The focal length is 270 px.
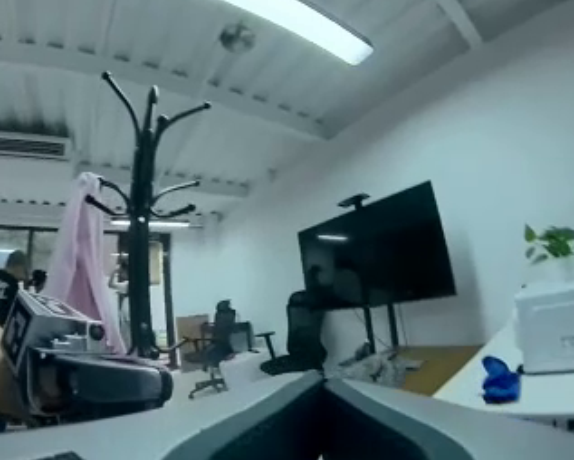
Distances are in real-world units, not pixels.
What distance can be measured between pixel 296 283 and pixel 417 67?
8.287 ft

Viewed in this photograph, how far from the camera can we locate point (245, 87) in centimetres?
223.7

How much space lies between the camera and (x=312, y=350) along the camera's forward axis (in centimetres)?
251.6

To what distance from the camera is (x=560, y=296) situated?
1.720 feet

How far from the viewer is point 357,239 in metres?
1.863

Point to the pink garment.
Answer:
[87, 241]

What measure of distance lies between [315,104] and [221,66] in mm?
953

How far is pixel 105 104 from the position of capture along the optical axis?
2.160m

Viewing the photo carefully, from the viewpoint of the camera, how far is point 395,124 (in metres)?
2.139

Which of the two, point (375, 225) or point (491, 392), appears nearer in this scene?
point (491, 392)

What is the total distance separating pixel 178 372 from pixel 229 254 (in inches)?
91.23

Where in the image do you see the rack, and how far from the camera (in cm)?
(142, 200), 62.8 cm

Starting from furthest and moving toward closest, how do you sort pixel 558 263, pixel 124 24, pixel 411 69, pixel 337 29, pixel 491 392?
pixel 411 69 → pixel 124 24 → pixel 337 29 → pixel 558 263 → pixel 491 392

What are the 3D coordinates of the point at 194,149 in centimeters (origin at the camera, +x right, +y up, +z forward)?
(-108.3, 93.2, 309.9)

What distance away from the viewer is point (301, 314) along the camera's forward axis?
2779mm

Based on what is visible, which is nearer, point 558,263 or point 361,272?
point 558,263

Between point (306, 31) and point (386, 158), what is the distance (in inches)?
49.92

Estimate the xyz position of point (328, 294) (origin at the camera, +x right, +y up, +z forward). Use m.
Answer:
(0.313, -0.495, 2.039)

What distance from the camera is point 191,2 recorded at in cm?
142.2
